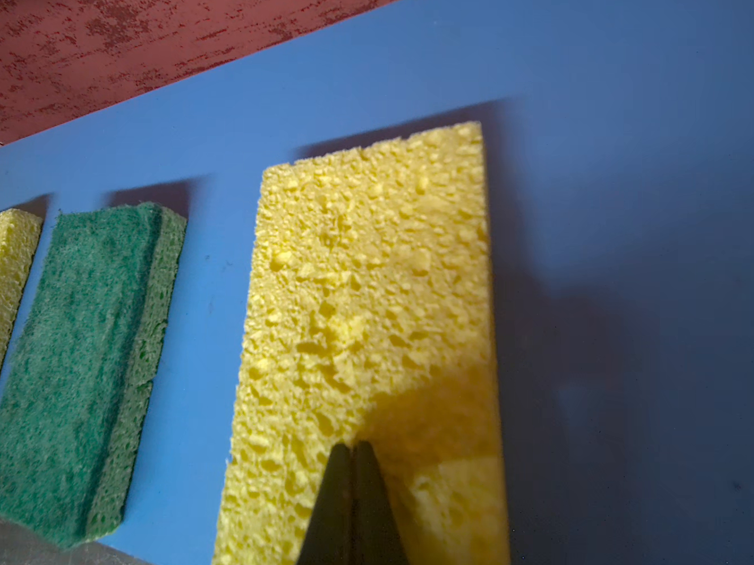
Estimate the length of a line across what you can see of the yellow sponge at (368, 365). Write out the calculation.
Physical size ≈ 6.8 cm
Edge pixels: (240, 373), (494, 359)
Size in the image = √((494 − 240)² + (373 − 359)²) = 254 px
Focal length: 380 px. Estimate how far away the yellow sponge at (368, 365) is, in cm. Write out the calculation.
Distance from the camera = focal length × physical size / size in the image = 380 × 6.8 / 254 = 10.2 cm
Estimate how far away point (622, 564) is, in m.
0.080
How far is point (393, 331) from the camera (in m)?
0.098
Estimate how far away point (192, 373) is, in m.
0.145
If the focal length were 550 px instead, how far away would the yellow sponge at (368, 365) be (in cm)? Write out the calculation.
Distance from the camera = focal length × physical size / size in the image = 550 × 6.8 / 254 = 14.7 cm
